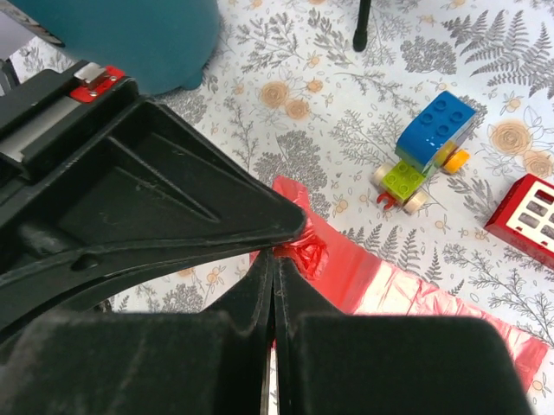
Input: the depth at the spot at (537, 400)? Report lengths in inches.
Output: Roughly 12.8in
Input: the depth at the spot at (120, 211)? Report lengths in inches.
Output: Roughly 4.7in
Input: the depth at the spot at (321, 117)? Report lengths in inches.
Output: Roughly 17.2in
